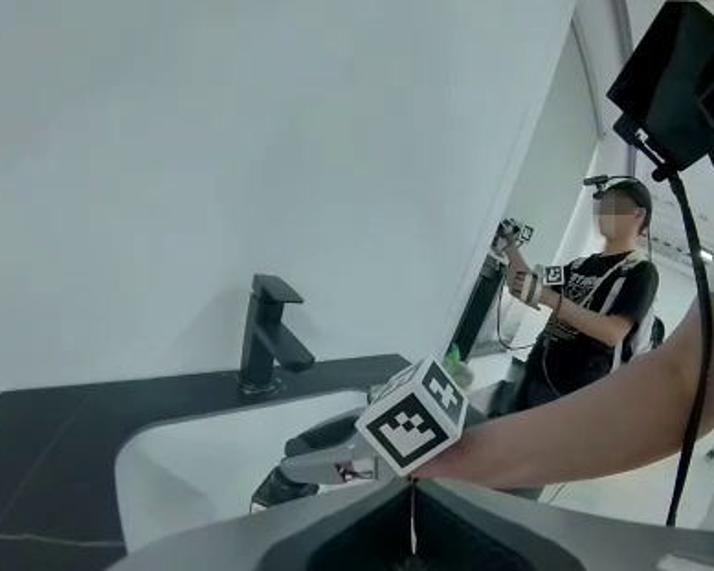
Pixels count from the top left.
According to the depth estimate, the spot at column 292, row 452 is 0.9 feet from the camera.
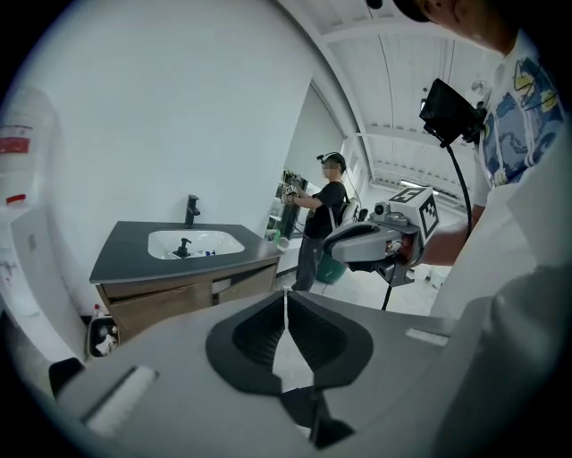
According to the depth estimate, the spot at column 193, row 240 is 2.2 feet from the camera.
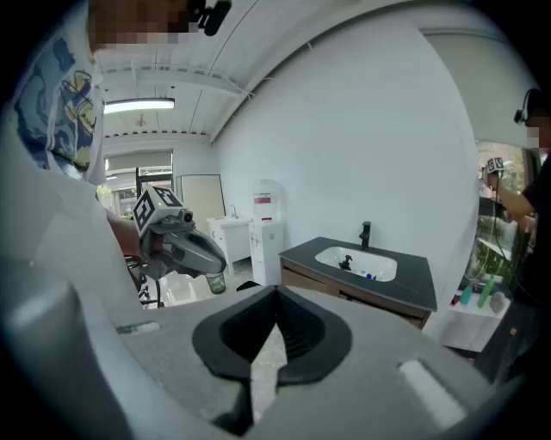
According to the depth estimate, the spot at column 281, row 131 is 4.1 feet from the camera.
